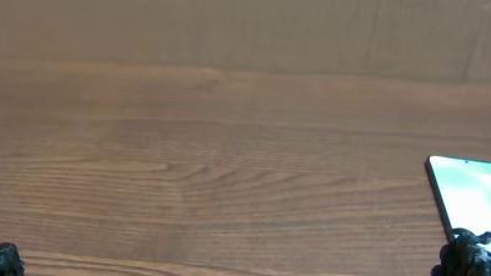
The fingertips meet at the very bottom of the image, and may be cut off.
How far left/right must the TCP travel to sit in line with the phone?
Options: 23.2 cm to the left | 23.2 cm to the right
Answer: 23.2 cm to the right
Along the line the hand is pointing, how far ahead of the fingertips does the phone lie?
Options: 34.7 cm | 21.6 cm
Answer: 21.6 cm
